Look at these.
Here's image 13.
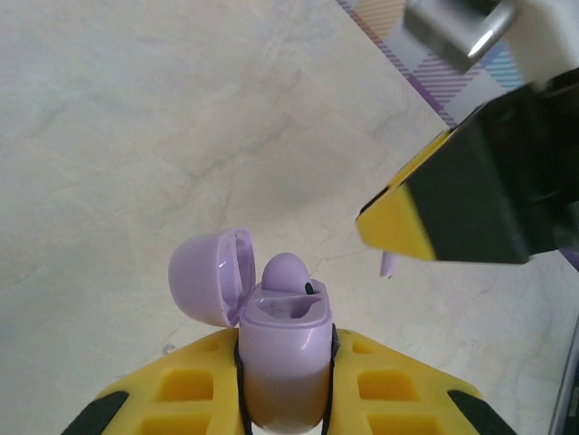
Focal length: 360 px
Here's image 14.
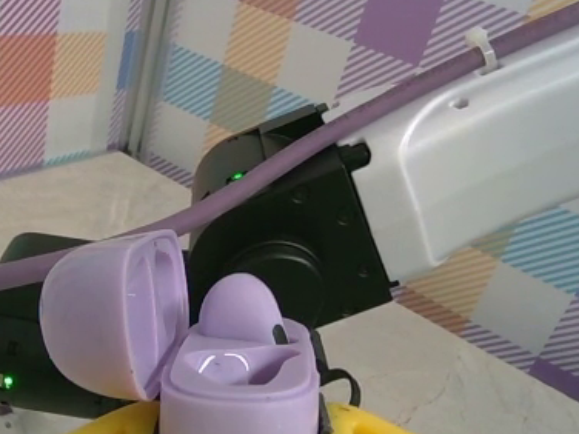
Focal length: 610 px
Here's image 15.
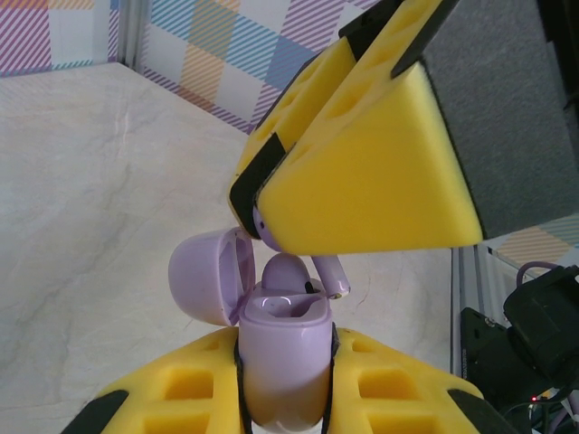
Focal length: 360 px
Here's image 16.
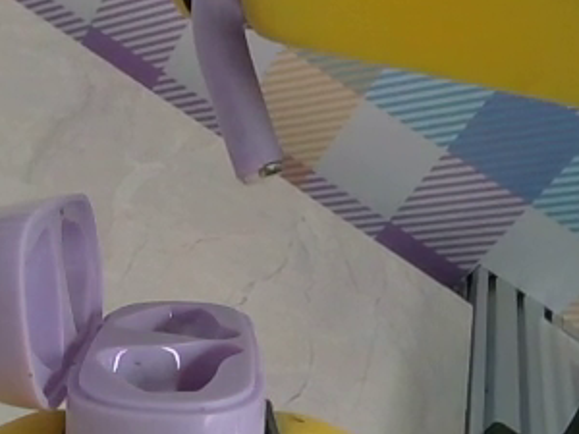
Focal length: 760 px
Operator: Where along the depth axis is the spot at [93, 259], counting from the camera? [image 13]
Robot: approx. 220 mm
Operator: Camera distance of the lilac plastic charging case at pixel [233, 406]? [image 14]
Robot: approx. 67 mm
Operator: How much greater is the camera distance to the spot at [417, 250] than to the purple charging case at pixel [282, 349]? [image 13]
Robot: approx. 84 mm
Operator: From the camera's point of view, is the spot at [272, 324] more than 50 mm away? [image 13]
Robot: yes
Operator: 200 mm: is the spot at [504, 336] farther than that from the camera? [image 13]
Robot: yes
